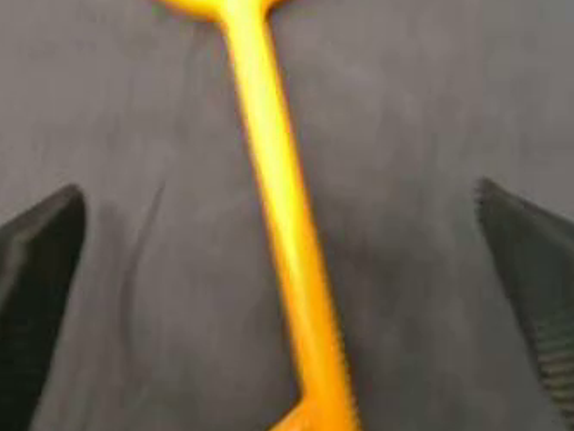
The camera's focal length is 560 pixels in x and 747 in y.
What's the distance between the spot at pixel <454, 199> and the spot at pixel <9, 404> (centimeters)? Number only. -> 12.5
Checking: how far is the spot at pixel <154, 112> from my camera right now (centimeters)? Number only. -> 16.5
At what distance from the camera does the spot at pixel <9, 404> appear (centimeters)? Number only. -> 9.1
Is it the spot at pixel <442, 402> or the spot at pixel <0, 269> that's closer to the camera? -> spot at pixel <0, 269>
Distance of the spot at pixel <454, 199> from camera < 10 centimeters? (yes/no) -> No
